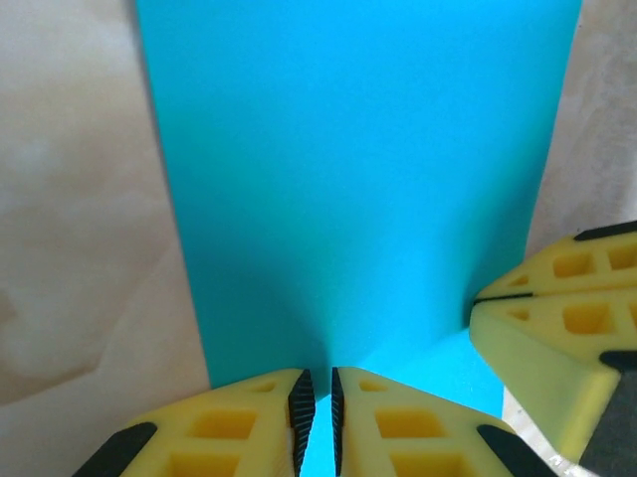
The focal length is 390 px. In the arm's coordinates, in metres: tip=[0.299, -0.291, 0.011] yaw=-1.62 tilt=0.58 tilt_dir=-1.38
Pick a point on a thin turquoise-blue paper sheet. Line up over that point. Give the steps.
Thin turquoise-blue paper sheet: at (354, 144)
Where the gripper would land: (315, 384)
Offset right in the image ≈ 0.007 m
Offset up in the image ≈ 0.055 m
Image right, in the arm's axes = (cos(yaw), sin(yaw)) = (cos(-1.62), sin(-1.62)) = (-0.049, -0.999)
Image up, in the arm's axes = (-sin(yaw), cos(yaw)) = (0.999, -0.049)
Move = offset right · image right + offset up · image up = 0.007 · (-0.049, -0.999) + 0.055 · (0.999, -0.049) = (0.055, -0.010) m
New position = tip + move = (0.299, -0.291) + (0.055, -0.010) = (0.354, -0.301) m
Length of the move = √(0.055² + (-0.010)²) = 0.056 m
Lined up already (within 0.02 m)? 0.056 ≥ 0.02, so no
